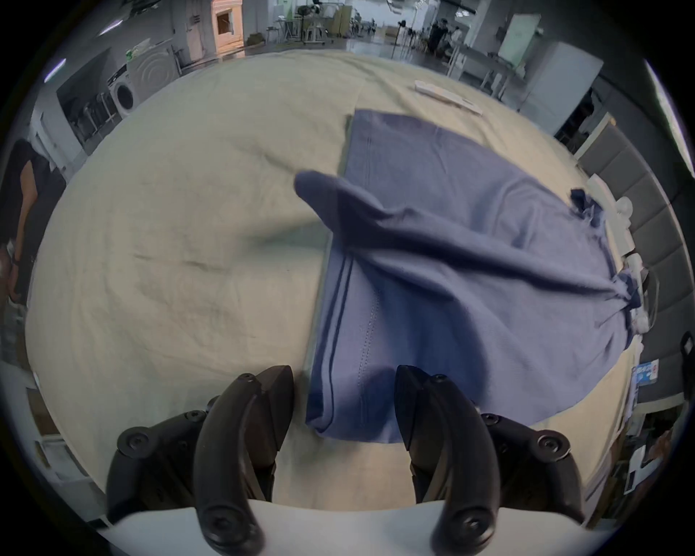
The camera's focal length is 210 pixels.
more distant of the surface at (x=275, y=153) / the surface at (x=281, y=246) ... The surface at (x=275, y=153)
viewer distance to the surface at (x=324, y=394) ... 10.0 centimetres
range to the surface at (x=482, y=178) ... 17.5 centimetres
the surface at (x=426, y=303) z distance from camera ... 12.5 centimetres
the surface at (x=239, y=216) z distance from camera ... 12.9 centimetres
